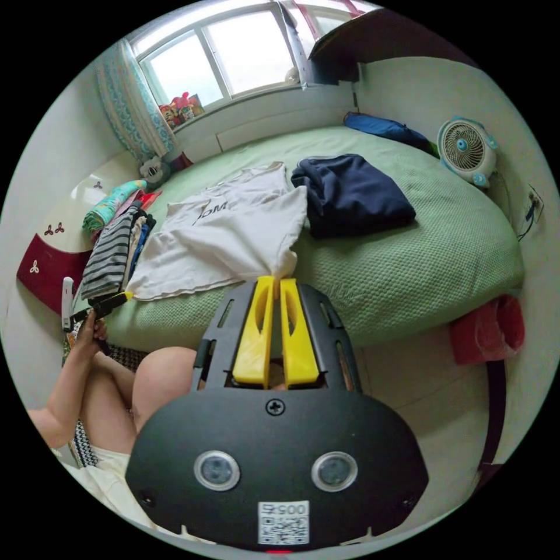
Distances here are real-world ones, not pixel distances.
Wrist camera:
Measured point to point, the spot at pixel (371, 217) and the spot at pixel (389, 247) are 6.2 cm apart.
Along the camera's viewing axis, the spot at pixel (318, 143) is 66.1 cm out.
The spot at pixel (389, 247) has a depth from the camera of 24.7 cm.
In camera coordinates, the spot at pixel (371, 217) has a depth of 25.3 cm.
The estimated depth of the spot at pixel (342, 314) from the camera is 23.0 cm.
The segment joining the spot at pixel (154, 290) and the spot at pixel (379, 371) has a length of 81.4 cm.
